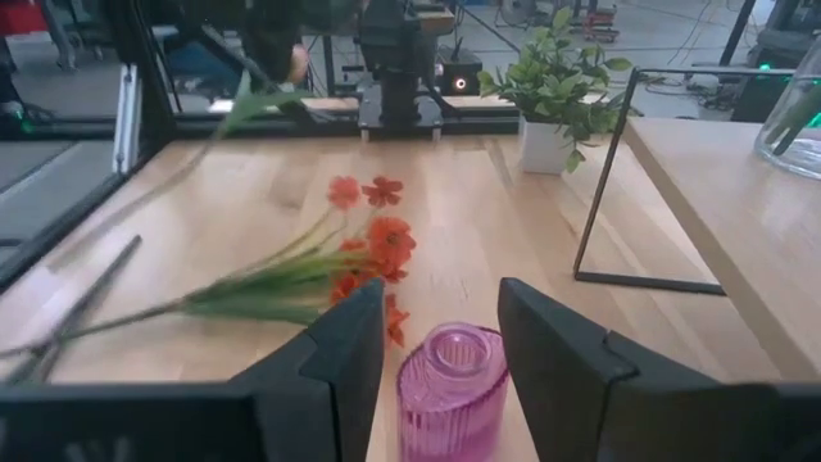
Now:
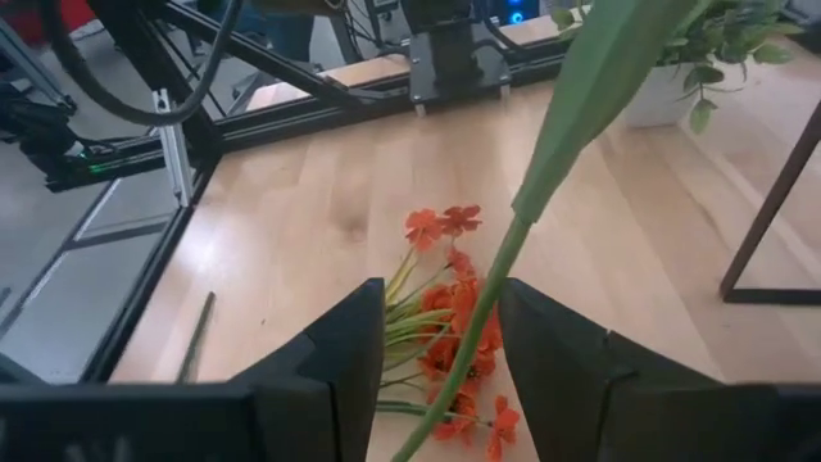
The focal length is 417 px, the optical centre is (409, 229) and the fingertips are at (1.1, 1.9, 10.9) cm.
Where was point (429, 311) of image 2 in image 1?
[344, 252]
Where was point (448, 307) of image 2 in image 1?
[363, 248]
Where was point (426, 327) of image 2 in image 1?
[339, 264]
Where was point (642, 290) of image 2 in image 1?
[517, 267]
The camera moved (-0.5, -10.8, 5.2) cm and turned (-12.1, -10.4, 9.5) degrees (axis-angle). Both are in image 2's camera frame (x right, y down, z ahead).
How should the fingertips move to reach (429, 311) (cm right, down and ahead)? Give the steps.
In image 1: (344, 252)
Lens distortion: small
Corrected for the turn = (344, 252) rotated by (12.1, 10.4, -9.5) degrees = (417, 168)
Parallax in y = 168 - 311 = -143 px
Pixels from centre = 168 - 229 = -61 px
Depth = (focal length * move down - pixels from centre * move ahead) / parallax = (417 * (-10.8) - (-61) * 5.2) / (-143) = (-4503.6 - (-317.2)) / (-143) = -4186.4 / (-143) = 29.3 cm
Right of the camera = (x - centre x) * depth / focal length = (429 - 409) * 29.3 / 417 = 1.4 cm
Down from the camera = (y - centre y) * depth / focal length = (311 - 229) * 29.3 / 417 = 5.8 cm
From the fingertips = (right, down, depth) - fingertips = (1.4, 5.8, 29.3) - (1.1, 1.9, 10.9) = (0.3, 3.9, 18.4) cm
Is that point where the fingertips would close? no
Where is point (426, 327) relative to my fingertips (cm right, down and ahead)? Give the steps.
In image 1: (339, 264)
Lens distortion: small
Corrected for the turn = (339, 264) rotated by (12.1, 10.4, -9.5) degrees = (415, 181)
Parallax in y = 181 - 327 = -146 px
Pixels from centre = 181 - 229 = -48 px
Depth = (focal length * move down - pixels from centre * move ahead) / parallax = (417 * (-10.8) - (-48) * 5.2) / (-146) = (-4503.6 - (-249.6)) / (-146) = -4254 / (-146) = 29.1 cm
Right of the camera = (x - centre x) * depth / focal length = (426 - 409) * 29.1 / 417 = 1.2 cm
Down from the camera = (y - centre y) * depth / focal length = (327 - 229) * 29.1 / 417 = 6.8 cm
From the fingertips = (right, down, depth) - fingertips = (1.2, 6.8, 29.1) - (1.1, 1.9, 10.9) = (0.1, 4.9, 18.2) cm
Is that point where the fingertips would close? no
